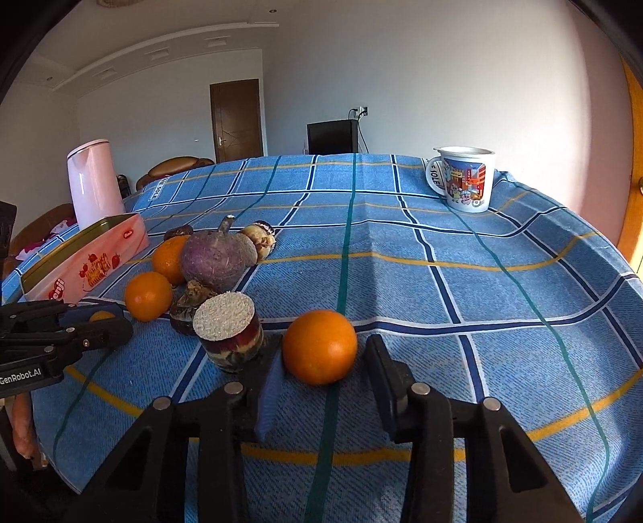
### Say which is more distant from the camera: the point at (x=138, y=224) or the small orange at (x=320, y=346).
The point at (x=138, y=224) is the more distant one.

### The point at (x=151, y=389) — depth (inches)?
Roughly 4.0 in from the viewpoint.

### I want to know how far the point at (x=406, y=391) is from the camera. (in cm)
7.4 cm.

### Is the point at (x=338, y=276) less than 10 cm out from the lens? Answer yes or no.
no

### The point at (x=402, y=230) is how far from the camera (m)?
Approximately 0.253 m.

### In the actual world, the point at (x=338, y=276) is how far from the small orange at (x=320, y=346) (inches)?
roughly 3.4 in

